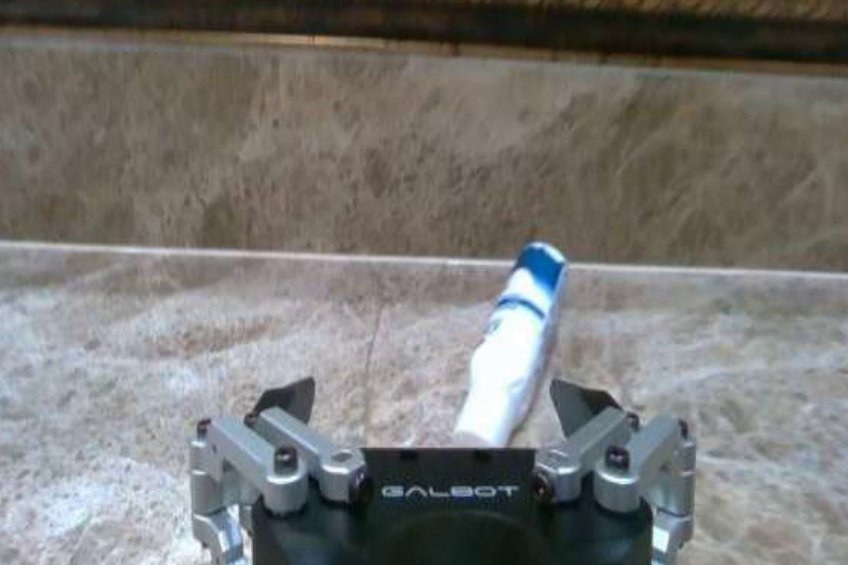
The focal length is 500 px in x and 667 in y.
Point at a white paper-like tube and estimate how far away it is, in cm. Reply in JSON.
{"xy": [510, 355], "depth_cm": 27.6}
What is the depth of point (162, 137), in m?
0.371
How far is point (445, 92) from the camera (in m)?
0.363
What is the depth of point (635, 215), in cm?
39.1
